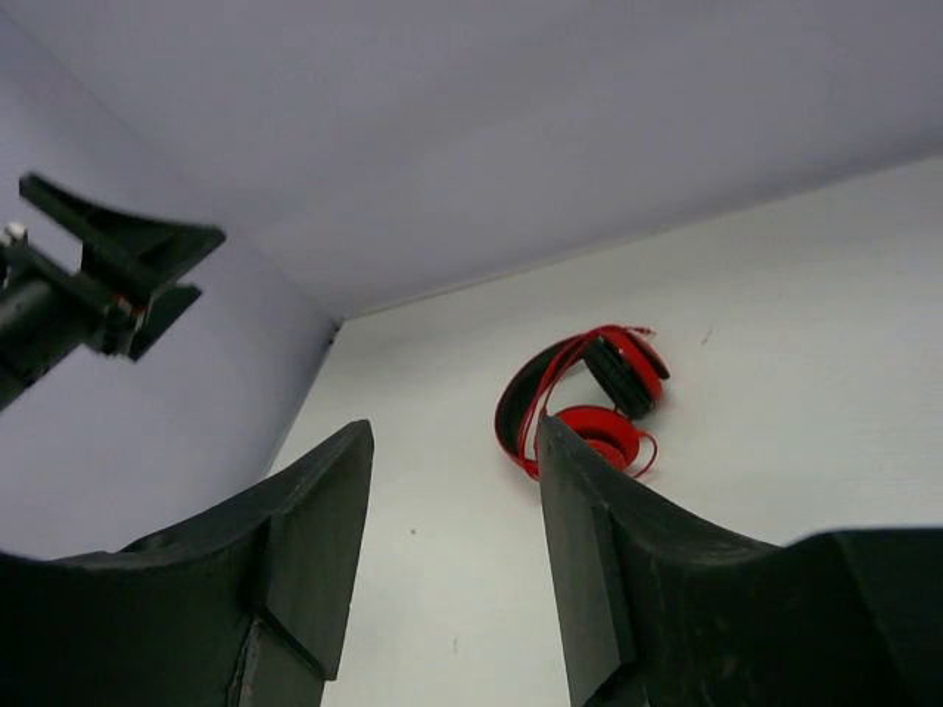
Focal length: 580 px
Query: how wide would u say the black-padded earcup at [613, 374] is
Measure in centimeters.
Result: 3.2 cm.
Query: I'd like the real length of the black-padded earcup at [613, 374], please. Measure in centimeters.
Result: 8.1 cm.
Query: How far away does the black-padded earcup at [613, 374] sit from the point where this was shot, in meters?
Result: 0.536 m.
